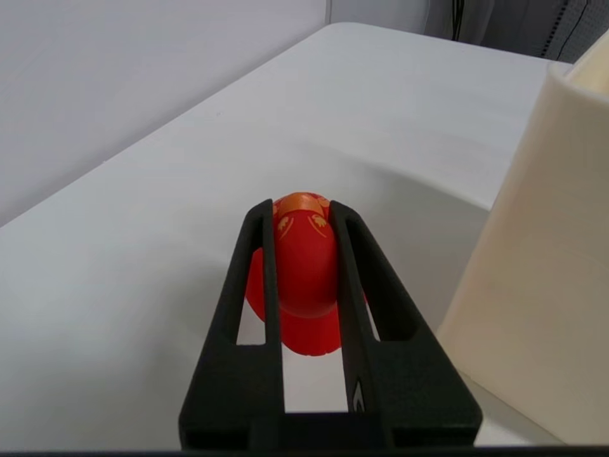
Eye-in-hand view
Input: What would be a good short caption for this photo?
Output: Gripper around a red object
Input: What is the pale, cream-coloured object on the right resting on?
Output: It is resting on the white tabletop.
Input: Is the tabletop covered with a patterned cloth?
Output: No, it's plain white.
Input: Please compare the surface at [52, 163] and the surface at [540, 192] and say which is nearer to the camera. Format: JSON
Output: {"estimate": "surface at [540, 192]"}
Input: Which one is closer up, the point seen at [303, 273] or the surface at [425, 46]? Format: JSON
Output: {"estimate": "point seen at [303, 273]"}
